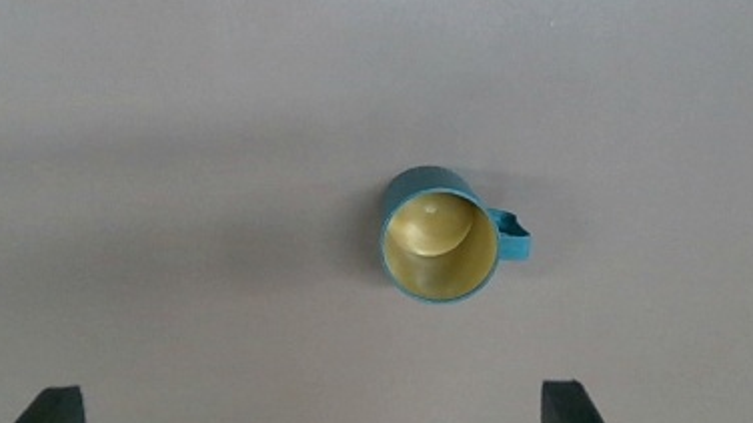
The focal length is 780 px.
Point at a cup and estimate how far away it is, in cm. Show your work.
Position in the image: (443, 243)
Edge pixels: (405, 173), (479, 287)
Span in pixels = √((479 − 405)² + (287 − 173)²) = 136 px
Real span ≈ 10.5 cm
Depth = focal length × real span ÷ span in pixels = 780 × 10.5 ÷ 136 = 60.2 cm
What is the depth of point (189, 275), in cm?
62.7
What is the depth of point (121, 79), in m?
0.607
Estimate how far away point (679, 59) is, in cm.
59.8
